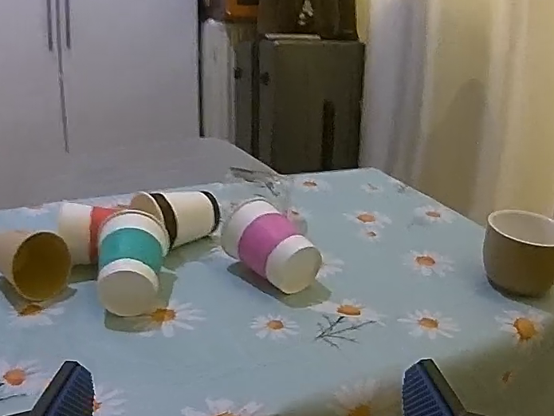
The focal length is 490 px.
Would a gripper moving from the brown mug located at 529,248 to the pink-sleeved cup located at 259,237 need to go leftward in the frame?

Yes

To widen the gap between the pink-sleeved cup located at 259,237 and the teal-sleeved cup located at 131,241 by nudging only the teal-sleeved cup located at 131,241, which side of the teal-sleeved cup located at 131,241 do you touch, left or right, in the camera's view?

Right

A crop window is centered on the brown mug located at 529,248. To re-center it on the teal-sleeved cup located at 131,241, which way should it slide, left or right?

Left

